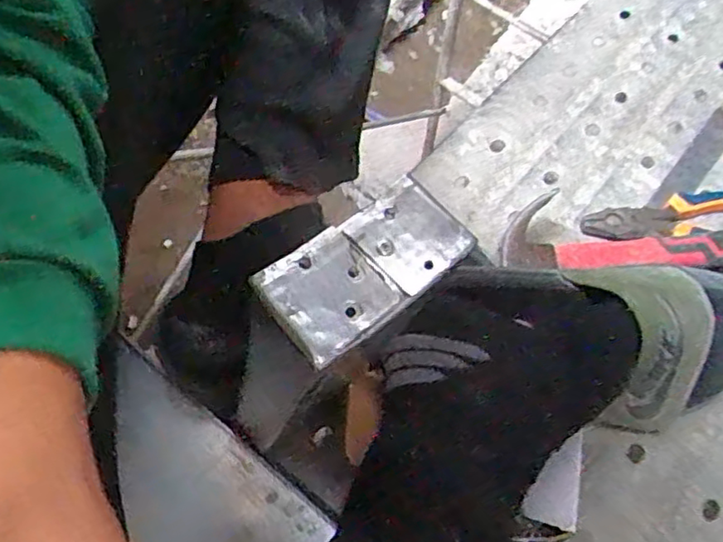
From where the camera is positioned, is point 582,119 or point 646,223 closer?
point 646,223

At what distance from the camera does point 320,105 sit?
0.450m

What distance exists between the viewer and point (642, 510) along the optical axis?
0.459 m

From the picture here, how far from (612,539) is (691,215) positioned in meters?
0.283

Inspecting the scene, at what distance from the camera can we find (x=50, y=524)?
0.181 meters

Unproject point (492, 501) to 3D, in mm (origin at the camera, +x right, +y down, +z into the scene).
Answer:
(78, 138, 386)

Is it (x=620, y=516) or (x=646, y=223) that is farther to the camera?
(x=646, y=223)

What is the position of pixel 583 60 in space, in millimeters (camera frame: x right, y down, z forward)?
(240, -228, 697)

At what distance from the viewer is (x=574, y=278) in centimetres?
46.1

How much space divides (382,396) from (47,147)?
0.755ft

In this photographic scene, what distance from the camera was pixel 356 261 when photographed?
0.213 metres

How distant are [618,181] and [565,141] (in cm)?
6.7

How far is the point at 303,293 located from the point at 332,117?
0.276m

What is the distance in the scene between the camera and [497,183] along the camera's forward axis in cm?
59.6

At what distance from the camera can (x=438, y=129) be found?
2499mm

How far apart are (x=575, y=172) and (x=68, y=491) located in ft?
1.854

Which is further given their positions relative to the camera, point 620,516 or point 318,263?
point 620,516

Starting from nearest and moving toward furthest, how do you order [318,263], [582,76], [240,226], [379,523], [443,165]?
[318,263]
[379,523]
[240,226]
[443,165]
[582,76]

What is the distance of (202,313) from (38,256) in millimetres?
211

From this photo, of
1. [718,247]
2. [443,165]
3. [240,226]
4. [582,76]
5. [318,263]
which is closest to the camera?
[318,263]

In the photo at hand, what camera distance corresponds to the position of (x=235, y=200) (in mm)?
437

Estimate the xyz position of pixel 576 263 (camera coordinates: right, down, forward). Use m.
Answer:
(0.169, -0.006, 0.506)

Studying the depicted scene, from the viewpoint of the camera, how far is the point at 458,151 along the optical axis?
61.6 centimetres
